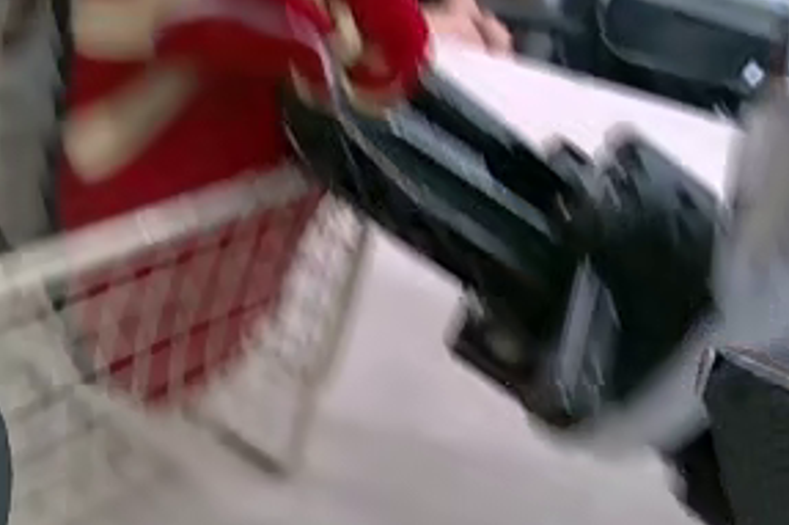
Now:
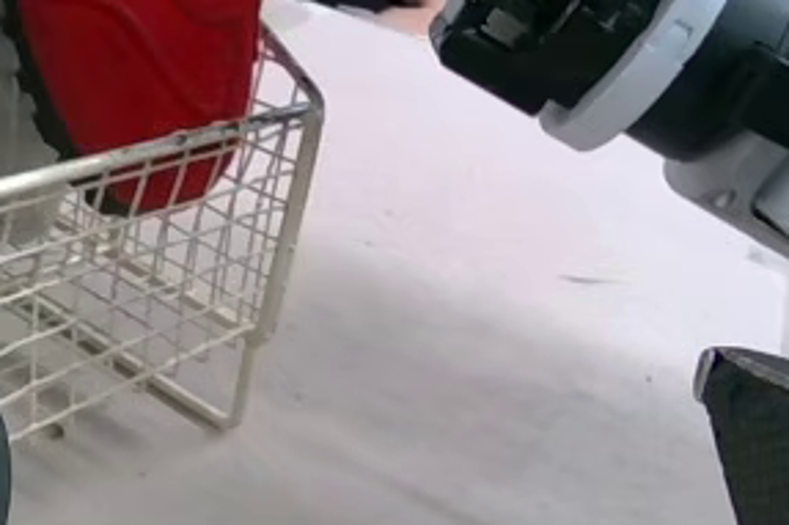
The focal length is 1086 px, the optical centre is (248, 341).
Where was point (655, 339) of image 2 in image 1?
hidden
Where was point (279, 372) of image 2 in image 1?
[341, 412]
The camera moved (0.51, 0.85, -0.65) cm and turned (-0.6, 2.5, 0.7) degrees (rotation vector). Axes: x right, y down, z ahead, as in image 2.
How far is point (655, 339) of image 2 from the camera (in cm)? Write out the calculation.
Match in image 1: hidden, so can't triangulate
Estimated depth ≈ 42.7 cm
